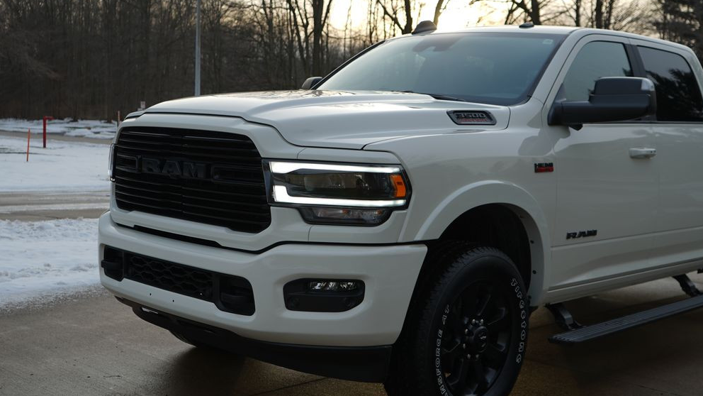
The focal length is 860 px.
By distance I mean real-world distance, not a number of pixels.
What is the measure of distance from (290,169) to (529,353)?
275 centimetres

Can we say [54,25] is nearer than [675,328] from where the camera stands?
No

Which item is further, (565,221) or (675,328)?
(675,328)

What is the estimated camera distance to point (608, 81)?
4434 millimetres

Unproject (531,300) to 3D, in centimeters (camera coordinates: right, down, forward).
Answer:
(94, 53, 453)

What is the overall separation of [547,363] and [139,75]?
6741 cm

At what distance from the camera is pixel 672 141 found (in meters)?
5.35

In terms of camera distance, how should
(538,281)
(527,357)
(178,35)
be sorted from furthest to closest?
(178,35) → (527,357) → (538,281)

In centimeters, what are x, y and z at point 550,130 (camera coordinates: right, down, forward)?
(104, -35, 447)

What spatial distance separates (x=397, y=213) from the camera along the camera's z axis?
140 inches

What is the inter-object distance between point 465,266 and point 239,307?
3.31 feet

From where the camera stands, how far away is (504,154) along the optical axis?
4103 mm

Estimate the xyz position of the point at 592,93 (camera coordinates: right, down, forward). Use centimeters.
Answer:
(130, -56, 459)

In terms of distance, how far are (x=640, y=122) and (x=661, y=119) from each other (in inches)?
13.8

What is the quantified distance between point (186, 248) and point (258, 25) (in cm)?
4558

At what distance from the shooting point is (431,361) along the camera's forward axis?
3.75m

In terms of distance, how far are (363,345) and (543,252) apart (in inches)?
50.9

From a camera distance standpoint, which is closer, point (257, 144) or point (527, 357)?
point (257, 144)

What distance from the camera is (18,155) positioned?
26189 mm

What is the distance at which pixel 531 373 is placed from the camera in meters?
5.15

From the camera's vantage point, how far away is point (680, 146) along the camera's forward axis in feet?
17.8

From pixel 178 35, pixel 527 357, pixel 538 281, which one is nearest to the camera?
pixel 538 281

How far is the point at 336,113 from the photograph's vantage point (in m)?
3.84
